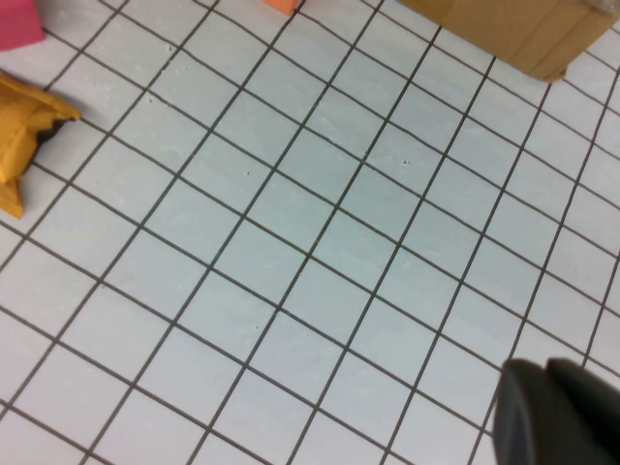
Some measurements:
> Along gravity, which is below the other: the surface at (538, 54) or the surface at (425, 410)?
surface at (425, 410)
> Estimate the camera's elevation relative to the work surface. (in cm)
34.0
